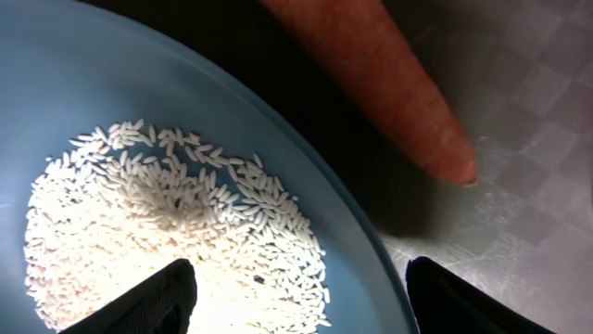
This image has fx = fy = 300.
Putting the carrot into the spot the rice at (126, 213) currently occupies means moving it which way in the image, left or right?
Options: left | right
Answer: left
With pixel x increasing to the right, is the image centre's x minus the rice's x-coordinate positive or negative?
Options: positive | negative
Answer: positive
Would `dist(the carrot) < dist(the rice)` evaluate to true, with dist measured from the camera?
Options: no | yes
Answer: yes
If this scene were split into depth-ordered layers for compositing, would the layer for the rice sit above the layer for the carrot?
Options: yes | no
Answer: no
